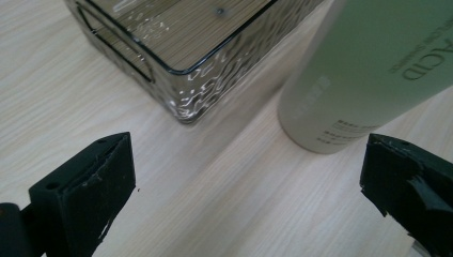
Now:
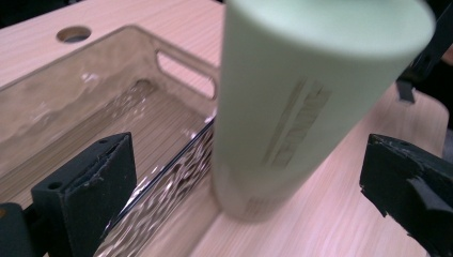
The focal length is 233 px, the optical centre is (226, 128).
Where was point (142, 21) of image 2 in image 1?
out of view
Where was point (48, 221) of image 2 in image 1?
on the gripper
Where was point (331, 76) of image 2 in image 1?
moved
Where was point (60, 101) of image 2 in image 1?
out of view
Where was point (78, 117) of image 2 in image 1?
out of view
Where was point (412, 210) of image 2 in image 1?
on the gripper
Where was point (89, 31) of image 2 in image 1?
out of view
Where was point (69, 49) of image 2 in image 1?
out of view
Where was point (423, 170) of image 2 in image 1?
on the gripper
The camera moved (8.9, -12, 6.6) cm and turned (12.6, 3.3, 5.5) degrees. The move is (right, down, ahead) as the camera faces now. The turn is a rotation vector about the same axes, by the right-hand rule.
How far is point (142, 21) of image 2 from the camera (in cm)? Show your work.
Same point in image 1: out of view, so can't triangulate
Estimated depth ≈ 39.8 cm
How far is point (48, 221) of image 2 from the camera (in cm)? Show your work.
Same point in image 1: it moves with the camera, so can't triangulate
Estimated depth ≈ 5.7 cm
